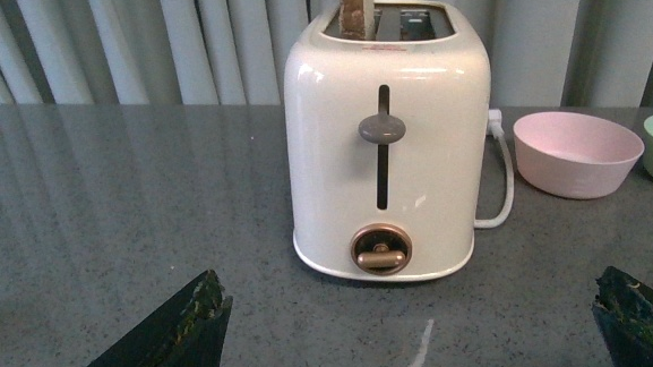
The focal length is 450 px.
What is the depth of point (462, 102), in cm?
24.9
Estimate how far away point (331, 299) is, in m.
0.30
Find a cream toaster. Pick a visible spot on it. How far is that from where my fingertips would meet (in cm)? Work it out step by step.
Where the fingertips would meet: pixel (401, 275), depth: about 10.2 cm
Cream toaster: pixel (386, 113), depth: about 24.3 cm
Ahead = object depth - fingertip depth = 24.3 - 10.2 = 14.1 cm
Right of the fingertips: about 0.4 cm
Down from the fingertips: about -5.7 cm
Straight-line distance = sqrt(ahead^2 + right^2 + down^2) = sqrt(14.1^2 + 0.4^2 + (-5.7)^2) = 15.2 cm
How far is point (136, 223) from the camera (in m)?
0.38
